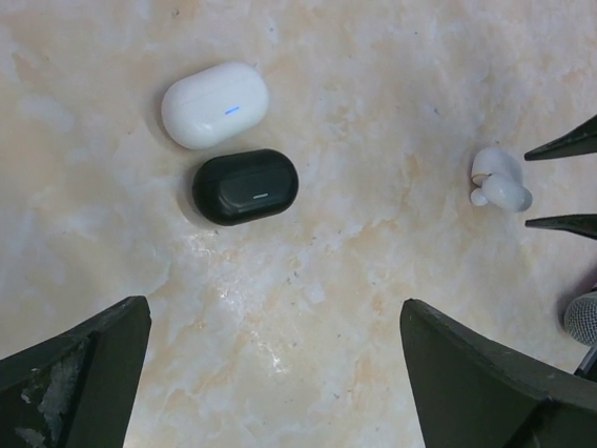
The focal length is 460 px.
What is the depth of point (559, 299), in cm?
45.2
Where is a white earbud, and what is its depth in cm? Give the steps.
Position in the image: (497, 174)
Endpoints: (500, 207), (503, 150)
Size in pixels = sqrt((503 - 500)**2 + (207 - 150)**2) = 57 px
True size ~ 5.1 cm
Depth = focal length * true size / size in pixels = 460 * 5.1 / 57 = 41.2 cm
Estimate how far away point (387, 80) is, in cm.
34.9
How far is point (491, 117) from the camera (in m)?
0.412
